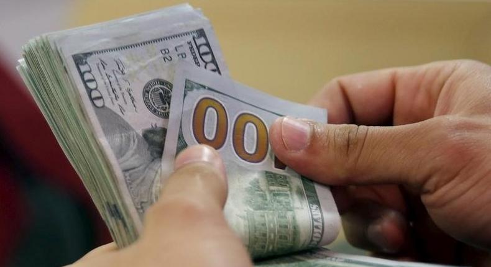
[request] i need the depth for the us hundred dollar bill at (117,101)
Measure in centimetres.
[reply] approximately 31.4 cm
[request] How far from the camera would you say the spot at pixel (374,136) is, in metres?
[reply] approximately 0.336 m
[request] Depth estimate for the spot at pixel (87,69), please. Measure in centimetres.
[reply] approximately 31.0 cm
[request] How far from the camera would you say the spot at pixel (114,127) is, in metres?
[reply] approximately 0.309 m
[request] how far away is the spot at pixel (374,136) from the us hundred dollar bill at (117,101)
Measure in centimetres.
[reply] approximately 11.3 cm
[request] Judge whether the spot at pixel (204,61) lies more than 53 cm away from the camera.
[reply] no
